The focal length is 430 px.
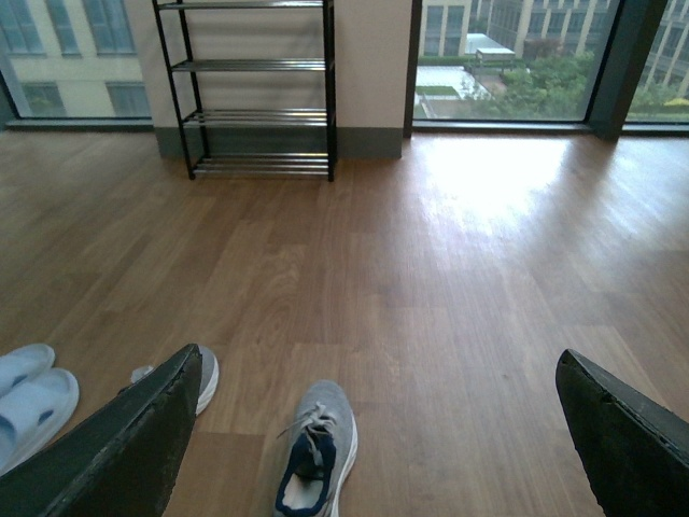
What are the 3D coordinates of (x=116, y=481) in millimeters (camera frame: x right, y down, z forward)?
(-37, 35, 68)

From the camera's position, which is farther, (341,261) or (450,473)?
(341,261)

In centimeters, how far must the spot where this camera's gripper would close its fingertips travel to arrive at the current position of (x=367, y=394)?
63.2

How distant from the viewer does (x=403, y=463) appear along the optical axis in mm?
604

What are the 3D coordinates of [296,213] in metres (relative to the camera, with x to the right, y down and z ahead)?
(-0.140, -0.145, 1.252)

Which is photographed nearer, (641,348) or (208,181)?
(641,348)

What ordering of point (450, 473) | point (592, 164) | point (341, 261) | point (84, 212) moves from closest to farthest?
point (450, 473) → point (341, 261) → point (84, 212) → point (592, 164)

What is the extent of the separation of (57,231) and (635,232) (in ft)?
5.172

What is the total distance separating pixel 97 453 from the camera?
6.5cm

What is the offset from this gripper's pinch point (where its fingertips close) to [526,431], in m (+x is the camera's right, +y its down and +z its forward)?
(0.268, 0.232, 0.545)

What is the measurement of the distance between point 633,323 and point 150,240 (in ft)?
3.713

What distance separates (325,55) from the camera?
4.514 ft

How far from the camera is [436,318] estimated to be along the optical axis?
2.811ft

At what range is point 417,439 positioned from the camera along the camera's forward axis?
0.634m

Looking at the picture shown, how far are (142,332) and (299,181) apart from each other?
795 mm

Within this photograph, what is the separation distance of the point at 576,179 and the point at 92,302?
150.1 centimetres

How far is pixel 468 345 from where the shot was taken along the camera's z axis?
793mm

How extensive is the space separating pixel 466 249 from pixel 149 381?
1.054 meters

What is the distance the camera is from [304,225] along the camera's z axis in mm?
1186

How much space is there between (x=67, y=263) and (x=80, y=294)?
0.159 metres

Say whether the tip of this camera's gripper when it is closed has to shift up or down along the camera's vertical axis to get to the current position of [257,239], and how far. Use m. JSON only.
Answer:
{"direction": "up", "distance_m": 0.086}

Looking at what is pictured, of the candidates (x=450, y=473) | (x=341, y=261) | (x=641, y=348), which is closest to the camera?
(x=450, y=473)

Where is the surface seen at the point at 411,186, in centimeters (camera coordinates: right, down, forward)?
(22.0, -25.3, 141.2)

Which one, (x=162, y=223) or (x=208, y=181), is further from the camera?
(x=208, y=181)

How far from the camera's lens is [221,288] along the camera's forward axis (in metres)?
0.946

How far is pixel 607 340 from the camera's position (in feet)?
2.623

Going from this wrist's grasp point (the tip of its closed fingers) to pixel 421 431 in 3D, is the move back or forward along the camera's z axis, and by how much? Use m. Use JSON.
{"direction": "forward", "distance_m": 0.546}
